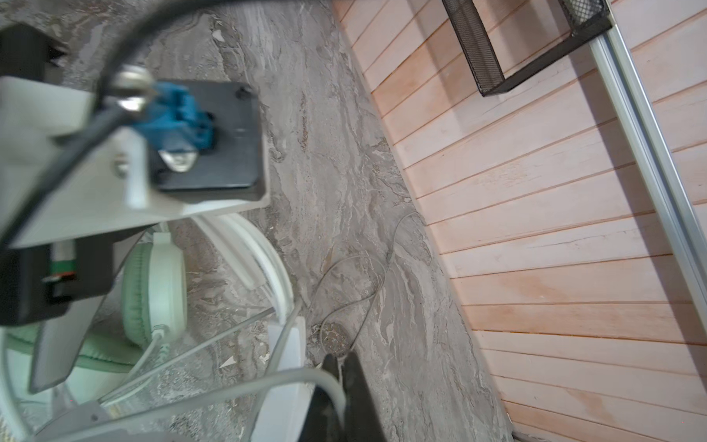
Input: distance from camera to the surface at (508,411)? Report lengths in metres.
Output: 0.705 m.
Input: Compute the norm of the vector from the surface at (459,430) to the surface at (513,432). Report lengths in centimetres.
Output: 23.6 cm.
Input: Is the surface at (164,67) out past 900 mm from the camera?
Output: No.
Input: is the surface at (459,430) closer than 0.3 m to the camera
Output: No.
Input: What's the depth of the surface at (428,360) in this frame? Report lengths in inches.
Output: 21.9 in.
